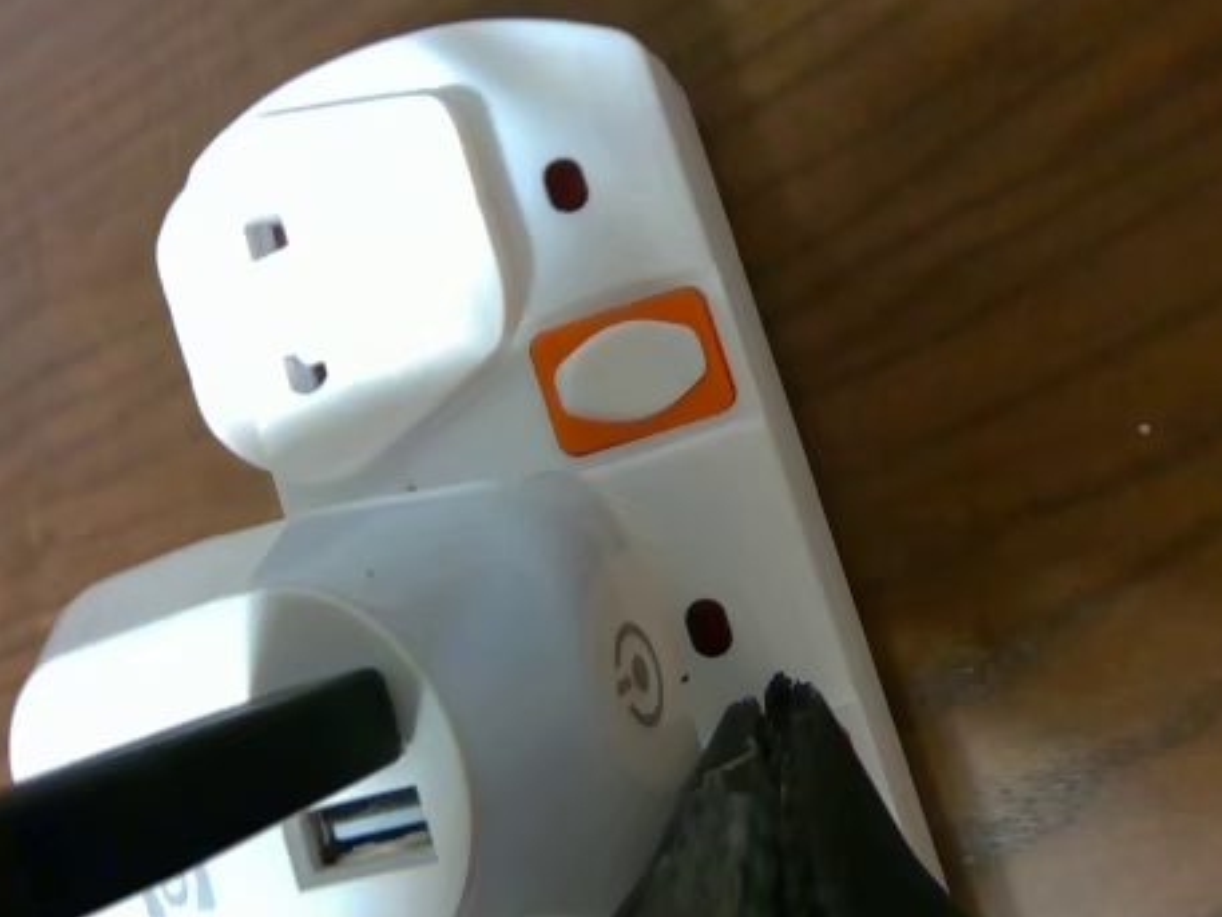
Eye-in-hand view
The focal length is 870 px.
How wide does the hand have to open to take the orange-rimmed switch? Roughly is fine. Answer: 0.02 m.
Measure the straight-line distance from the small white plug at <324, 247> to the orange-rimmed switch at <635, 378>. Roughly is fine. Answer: 0.04 m.
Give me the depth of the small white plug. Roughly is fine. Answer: 0.11 m.
